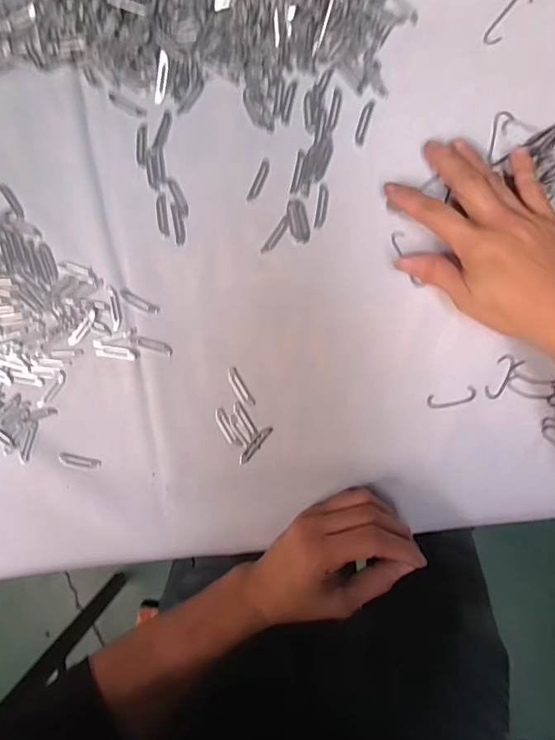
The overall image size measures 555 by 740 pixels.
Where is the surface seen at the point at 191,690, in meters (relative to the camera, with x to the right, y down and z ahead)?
(-0.083, 0.305, 0.442)

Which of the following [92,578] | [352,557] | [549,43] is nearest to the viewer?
[352,557]

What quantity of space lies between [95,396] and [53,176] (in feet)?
0.608

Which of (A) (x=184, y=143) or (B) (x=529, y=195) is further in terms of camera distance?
(A) (x=184, y=143)

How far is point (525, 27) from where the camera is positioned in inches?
13.49

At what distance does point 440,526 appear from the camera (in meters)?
0.357

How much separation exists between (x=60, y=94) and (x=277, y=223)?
0.206 meters

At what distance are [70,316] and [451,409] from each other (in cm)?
31.4

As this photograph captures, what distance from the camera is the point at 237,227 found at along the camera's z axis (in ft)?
1.210

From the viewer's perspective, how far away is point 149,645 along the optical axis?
34.5 cm

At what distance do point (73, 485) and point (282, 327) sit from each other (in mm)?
222

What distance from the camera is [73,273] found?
38.2cm

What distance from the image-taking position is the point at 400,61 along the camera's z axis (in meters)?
0.352

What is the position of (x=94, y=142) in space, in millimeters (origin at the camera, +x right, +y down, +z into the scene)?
(-149, -184, 375)

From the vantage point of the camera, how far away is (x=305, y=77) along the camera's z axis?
0.357 meters

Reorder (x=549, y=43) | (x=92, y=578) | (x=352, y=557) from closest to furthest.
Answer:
(x=352, y=557), (x=549, y=43), (x=92, y=578)

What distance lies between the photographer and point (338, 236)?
0.364m

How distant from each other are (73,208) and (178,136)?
0.344ft

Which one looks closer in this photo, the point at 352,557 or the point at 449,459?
the point at 352,557

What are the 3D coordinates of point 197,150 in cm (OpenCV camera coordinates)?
(-6.4, -17.4, 36.9)

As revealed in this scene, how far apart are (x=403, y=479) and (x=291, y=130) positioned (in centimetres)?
28.0

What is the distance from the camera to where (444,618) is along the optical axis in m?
0.504

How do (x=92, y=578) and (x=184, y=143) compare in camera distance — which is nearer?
(x=184, y=143)
